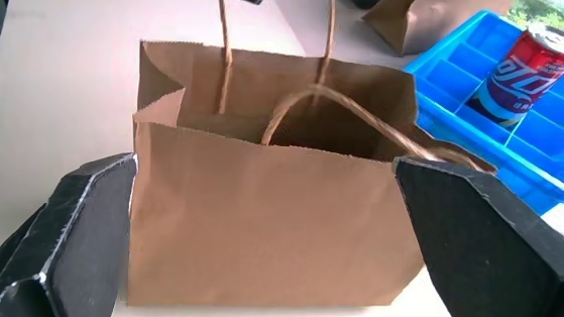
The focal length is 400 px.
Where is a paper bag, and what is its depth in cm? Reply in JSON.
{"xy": [296, 220], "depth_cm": 24.2}
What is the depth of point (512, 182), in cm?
37.7
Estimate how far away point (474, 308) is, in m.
0.073
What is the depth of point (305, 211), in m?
0.238
